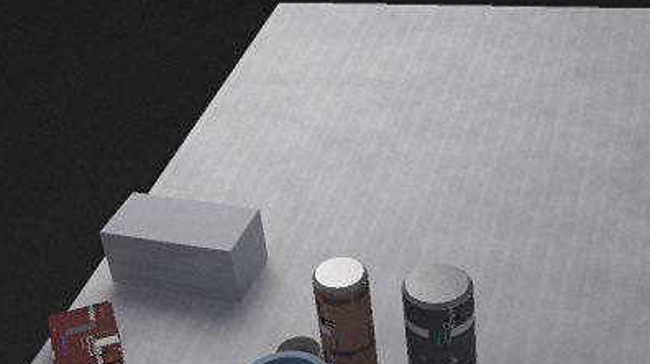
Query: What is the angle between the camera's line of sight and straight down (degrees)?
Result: 56°
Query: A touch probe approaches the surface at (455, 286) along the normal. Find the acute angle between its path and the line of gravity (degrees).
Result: 1°
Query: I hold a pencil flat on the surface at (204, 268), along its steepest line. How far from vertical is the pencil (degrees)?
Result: 0°
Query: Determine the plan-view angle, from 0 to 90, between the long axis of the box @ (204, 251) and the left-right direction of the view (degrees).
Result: 21°
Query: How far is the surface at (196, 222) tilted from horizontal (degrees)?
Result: 0°
